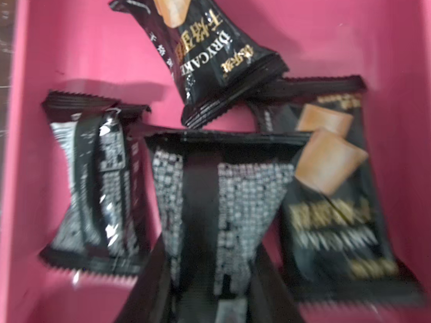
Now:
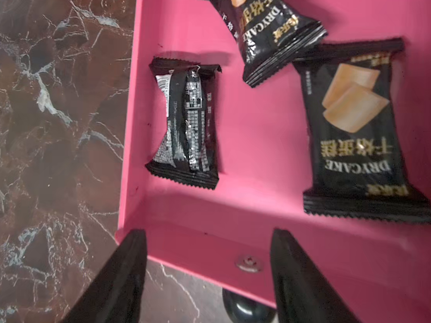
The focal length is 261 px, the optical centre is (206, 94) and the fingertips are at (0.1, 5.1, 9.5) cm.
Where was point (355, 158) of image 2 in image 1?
[334, 228]
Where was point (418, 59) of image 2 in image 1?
[381, 102]
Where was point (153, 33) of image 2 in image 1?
[48, 56]
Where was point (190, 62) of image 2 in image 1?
[105, 99]
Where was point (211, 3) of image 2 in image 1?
[135, 18]
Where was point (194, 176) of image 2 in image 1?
[116, 263]
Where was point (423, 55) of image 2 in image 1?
[387, 97]
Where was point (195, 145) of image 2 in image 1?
[118, 221]
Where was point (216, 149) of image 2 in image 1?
[147, 218]
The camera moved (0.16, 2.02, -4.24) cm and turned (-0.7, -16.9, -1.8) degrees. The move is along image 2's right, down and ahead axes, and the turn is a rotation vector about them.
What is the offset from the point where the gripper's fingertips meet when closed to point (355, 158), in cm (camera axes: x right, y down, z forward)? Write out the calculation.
In image 1: (334, 228)
Lens distortion: small
Corrected for the turn = (334, 228) rotated by (0.7, 16.9, 1.8) degrees = (442, 259)
Disparity in y = 259 - 158 = 101 px
Pixels from centre = 259 - 94 = 165 px
Depth = (focal length * move down - pixels from centre * move ahead) / disparity = (261 * 2.02 - 165 * (-4.24)) / 101 = (527.22 - (-699.6)) / 101 = 1226.82 / 101 = 12.1 cm
Right of the camera ≈ 6.9 cm
Down from the camera ≈ 2.8 cm
From the fingertips = (right, down, depth) - fingertips = (6.9, 2.8, 12.1) - (0.1, 5.1, 9.5) = (6.8, -2.3, 2.6) cm
Between the fingers? no
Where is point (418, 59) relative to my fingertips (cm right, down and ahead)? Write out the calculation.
In image 1: (381, 102)
Lens distortion: small
Corrected for the turn = (381, 102) rotated by (0.7, 16.9, 1.8) degrees = (525, 109)
Disparity in x = 525 - 418 = 107 px
Pixels from centre = 525 - 206 = 319 px
Depth = (focal length * move right - pixels from centre * move ahead) / disparity = (261 * 0.16 - 319 * (-4.24)) / 107 = (41.76 - (-1352.56)) / 107 = 1394.32 / 107 = 13.0 cm
Right of the camera = (x - centre x) * depth / focal length = (418 - 206) * 13.0 / 261 = 10.6 cm
Down from the camera = (y - centre y) * depth / focal length = (59 - 94) * 13.0 / 261 = -1.7 cm
From the fingertips = (right, down, depth) - fingertips = (10.6, -1.7, 13.0) - (0.1, 5.1, 9.5) = (10.5, -6.8, 3.5) cm
Between the fingers? no
